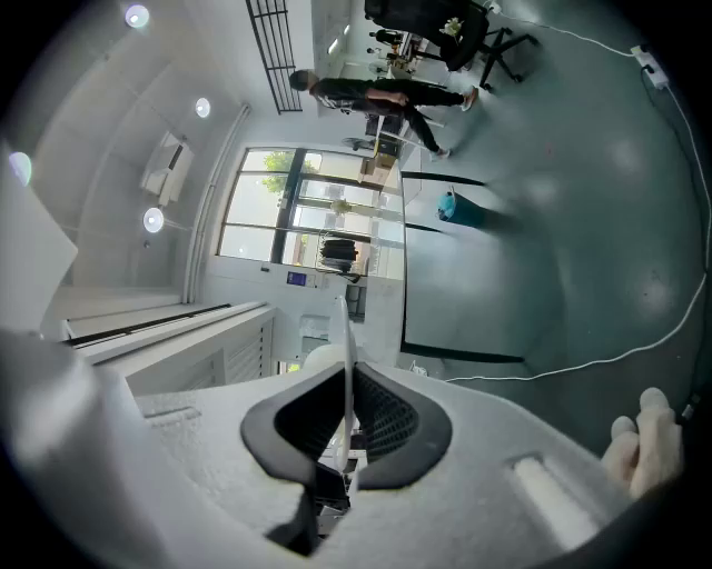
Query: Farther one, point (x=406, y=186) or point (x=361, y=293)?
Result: point (x=361, y=293)
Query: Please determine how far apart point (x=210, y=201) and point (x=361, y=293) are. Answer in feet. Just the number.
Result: 15.9
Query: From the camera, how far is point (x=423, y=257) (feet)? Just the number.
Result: 6.3
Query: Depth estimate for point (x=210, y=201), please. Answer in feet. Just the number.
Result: 11.7
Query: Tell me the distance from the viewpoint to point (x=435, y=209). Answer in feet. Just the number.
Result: 5.8
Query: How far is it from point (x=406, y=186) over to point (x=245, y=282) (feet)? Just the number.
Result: 14.0
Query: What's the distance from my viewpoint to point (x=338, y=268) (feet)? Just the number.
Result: 13.5
